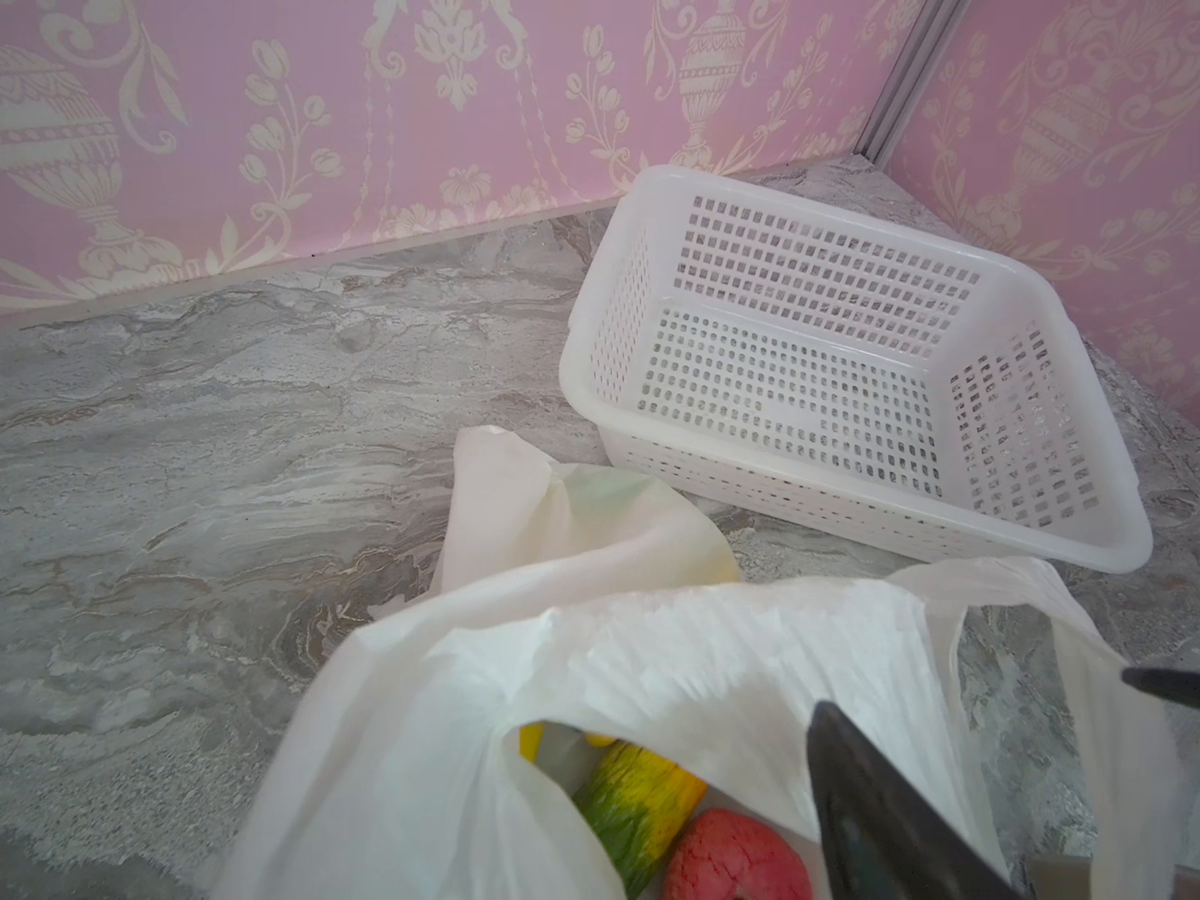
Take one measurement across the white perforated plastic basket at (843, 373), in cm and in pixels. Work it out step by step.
Real span ≈ 35.4 cm
Opposite edges: (579, 296), (1128, 455)
Span in the image = √((1128 - 579)² + (455 - 296)²) = 572 px
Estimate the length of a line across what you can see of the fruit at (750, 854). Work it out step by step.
Real span ≈ 5.5 cm
Opposite edges: (673, 854), (797, 854)
Span in the image = 797 - 673 = 124 px
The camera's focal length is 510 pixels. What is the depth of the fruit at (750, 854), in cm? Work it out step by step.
Distance = focal length · real span / span in the image = 510 · 5.5 / 124 = 22.6 cm
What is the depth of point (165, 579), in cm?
29.9
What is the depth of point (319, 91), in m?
0.395
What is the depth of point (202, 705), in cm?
26.9
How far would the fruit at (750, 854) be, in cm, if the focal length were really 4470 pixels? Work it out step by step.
Distance = focal length · real span / span in the image = 4470 · 5.5 / 124 = 198.3 cm
